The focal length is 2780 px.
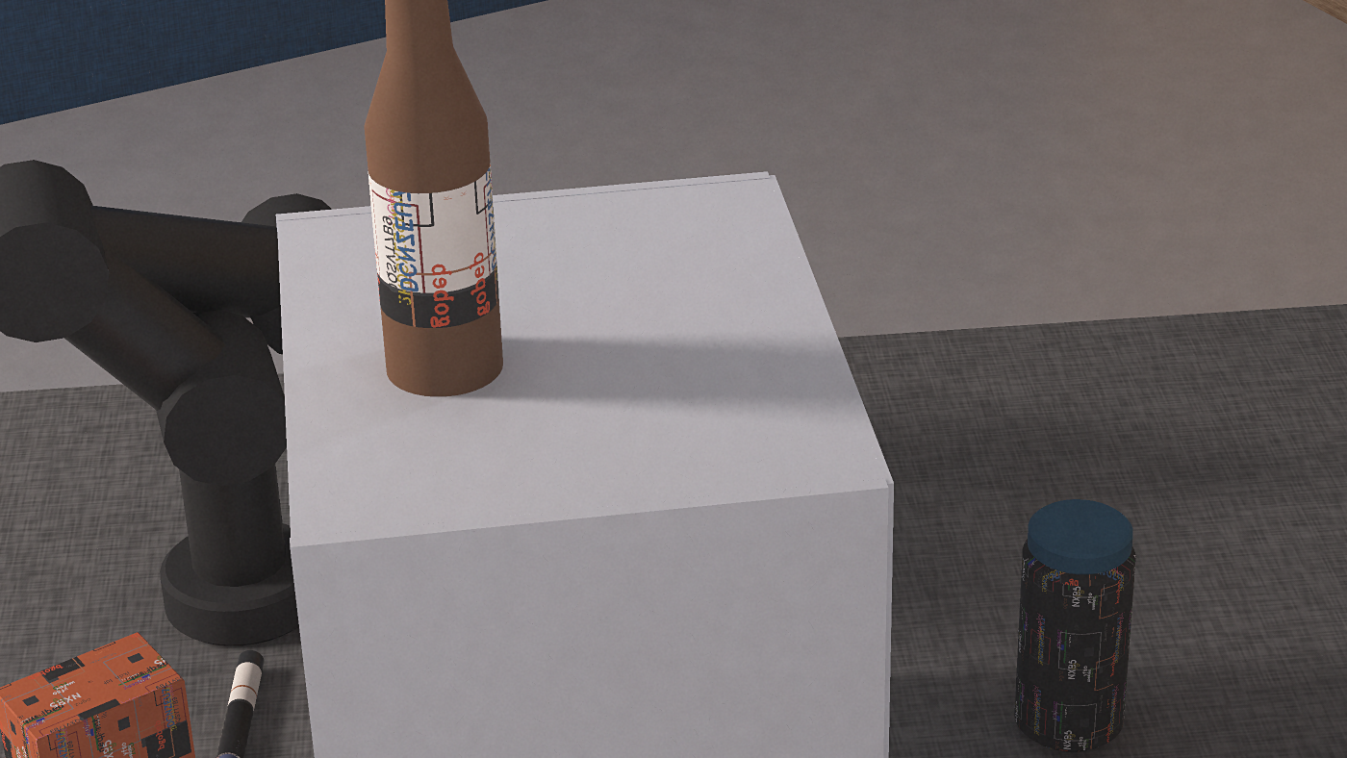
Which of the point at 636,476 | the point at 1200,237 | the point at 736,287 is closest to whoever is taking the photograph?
the point at 636,476

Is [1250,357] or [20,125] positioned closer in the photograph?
[1250,357]

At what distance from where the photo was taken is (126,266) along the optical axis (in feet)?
5.667

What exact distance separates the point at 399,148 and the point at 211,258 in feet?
1.590

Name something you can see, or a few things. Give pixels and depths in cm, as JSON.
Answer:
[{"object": "jar", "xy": [1075, 625], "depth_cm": 166.7}]

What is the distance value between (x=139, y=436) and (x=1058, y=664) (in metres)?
0.750

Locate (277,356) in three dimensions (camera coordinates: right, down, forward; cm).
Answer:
(-55.8, -3.2, 391.9)

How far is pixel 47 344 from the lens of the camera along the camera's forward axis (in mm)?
3963

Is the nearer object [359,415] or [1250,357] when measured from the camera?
[359,415]

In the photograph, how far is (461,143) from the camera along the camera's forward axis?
1.335 metres

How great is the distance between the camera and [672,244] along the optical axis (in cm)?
153.3

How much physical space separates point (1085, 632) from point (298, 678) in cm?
51.2

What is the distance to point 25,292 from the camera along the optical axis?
167.6cm

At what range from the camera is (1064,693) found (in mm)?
1694

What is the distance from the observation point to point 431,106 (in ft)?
4.350

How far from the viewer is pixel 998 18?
4857mm

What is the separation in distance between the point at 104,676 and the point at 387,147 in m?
0.382

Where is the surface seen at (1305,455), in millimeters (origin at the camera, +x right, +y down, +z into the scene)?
(456, 55, 2006)
